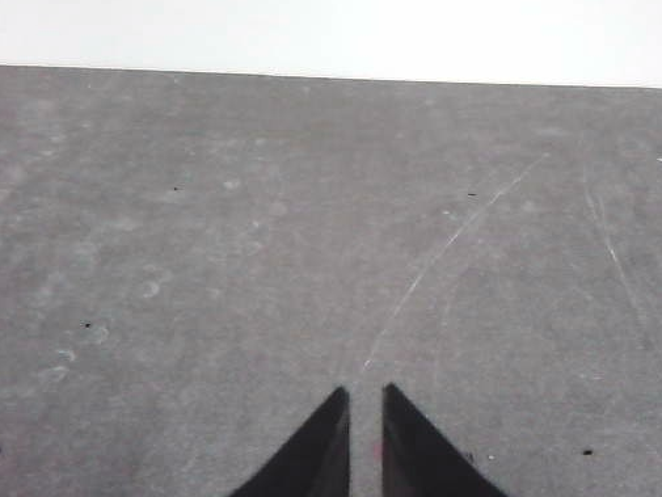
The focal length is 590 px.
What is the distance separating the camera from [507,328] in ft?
1.066

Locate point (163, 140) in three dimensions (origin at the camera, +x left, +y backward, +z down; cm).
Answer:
(14.6, -53.0, -9.4)

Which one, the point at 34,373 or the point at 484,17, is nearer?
the point at 34,373

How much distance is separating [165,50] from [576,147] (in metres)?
0.449

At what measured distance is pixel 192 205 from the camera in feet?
1.425

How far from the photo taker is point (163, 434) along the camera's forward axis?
260 mm

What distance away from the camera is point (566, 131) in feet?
1.874

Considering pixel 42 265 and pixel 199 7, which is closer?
pixel 42 265

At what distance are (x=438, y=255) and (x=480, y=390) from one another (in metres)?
0.121

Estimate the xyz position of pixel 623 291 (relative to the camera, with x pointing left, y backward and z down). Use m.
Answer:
(-0.180, -0.355, 0.027)

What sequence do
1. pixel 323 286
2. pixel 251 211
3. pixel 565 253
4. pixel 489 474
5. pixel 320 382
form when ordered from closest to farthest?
pixel 489 474 < pixel 320 382 < pixel 323 286 < pixel 565 253 < pixel 251 211

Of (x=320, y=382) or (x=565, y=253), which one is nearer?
(x=320, y=382)

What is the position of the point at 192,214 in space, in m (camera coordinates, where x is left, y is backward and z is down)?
(0.097, -0.423, -0.024)

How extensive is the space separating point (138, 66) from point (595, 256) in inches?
21.11

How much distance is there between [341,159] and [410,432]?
42.6cm

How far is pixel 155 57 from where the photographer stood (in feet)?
2.231

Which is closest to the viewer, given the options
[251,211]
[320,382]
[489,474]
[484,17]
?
[489,474]

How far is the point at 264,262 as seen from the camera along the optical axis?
1.227 ft

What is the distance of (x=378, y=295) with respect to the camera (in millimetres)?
348

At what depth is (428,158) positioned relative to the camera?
0.516m

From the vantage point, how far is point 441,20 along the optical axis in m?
0.641

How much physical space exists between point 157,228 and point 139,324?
0.101 meters

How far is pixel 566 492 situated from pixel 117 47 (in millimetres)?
638
